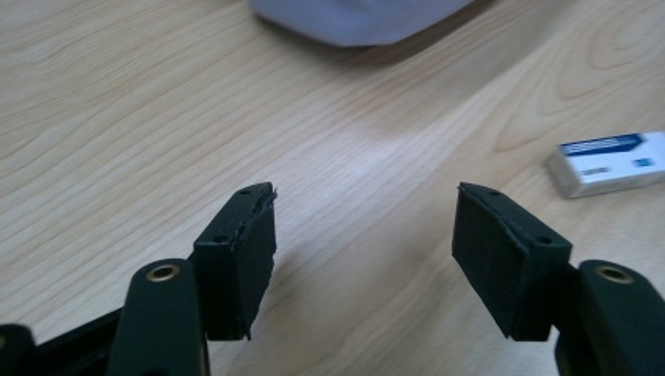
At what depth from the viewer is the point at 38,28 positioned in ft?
0.582

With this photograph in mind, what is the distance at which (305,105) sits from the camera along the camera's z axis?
0.149 m

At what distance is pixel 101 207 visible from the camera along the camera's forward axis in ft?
0.408

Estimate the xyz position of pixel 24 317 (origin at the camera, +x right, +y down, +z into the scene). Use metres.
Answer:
(-0.096, 0.040, 0.105)

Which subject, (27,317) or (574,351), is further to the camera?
(27,317)

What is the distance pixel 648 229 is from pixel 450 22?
5.04 inches

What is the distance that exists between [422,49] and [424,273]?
0.113m

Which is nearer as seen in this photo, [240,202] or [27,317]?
[240,202]

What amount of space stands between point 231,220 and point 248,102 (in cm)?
8.9

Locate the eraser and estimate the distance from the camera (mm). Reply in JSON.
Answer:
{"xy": [607, 162], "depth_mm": 120}

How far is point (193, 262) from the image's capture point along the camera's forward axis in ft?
0.222

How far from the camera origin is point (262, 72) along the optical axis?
0.526 feet

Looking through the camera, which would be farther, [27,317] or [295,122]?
[295,122]

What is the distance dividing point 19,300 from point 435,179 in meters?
0.146

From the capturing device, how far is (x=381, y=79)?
0.158 meters

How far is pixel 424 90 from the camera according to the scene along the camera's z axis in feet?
0.505

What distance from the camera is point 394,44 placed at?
17.0 cm

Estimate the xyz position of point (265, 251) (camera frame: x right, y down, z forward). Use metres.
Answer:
(-0.017, 0.016, 0.086)
